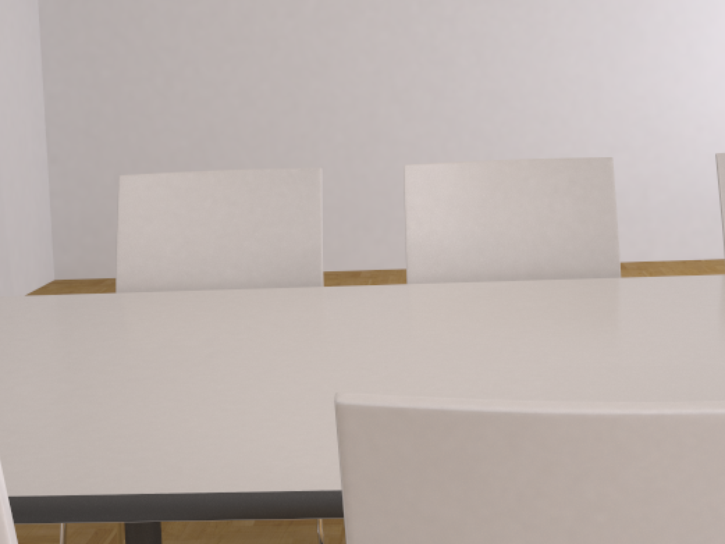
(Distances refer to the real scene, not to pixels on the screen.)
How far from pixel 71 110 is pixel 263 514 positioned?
20.8 feet

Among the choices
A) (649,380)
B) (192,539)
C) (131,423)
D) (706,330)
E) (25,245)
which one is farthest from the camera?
(25,245)

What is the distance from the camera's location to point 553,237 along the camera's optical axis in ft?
9.09

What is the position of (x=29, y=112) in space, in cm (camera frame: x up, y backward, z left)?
(92, -702, 191)

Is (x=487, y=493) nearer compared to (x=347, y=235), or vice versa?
(x=487, y=493)

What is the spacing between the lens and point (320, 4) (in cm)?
707

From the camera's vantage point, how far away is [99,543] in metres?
3.15

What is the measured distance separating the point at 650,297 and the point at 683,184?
5118 mm

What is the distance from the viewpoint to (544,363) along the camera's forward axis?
173cm

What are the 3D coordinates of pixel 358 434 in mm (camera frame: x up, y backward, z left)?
(-103, -798, 3)

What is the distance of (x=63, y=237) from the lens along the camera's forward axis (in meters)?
7.39

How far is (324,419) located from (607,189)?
4.73 feet

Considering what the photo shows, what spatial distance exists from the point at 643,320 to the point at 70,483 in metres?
1.03

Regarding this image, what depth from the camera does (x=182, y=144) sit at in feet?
23.8

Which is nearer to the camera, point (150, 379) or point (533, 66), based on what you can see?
point (150, 379)

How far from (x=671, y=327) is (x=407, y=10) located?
536cm

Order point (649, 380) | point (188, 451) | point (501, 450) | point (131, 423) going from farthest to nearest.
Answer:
point (649, 380), point (131, 423), point (188, 451), point (501, 450)

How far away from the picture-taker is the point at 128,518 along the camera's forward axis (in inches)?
49.7

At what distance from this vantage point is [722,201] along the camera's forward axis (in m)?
2.73

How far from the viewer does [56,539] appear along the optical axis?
3.19m

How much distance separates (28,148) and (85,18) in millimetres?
849

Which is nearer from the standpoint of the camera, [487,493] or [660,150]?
[487,493]

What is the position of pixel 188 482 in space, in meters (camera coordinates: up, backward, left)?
(-0.21, -1.29, 0.18)
